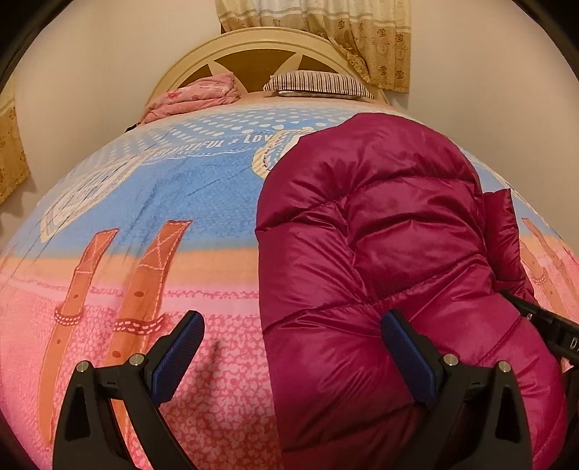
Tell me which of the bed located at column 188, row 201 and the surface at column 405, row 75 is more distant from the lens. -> The surface at column 405, row 75.
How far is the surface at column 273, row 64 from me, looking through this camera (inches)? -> 43.8 inches.
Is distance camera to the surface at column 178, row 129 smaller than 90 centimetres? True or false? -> True.
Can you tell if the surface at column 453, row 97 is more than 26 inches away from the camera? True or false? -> True.
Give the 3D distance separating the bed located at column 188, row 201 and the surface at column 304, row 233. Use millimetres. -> 188 millimetres.
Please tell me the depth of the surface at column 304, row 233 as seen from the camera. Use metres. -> 0.124 metres.
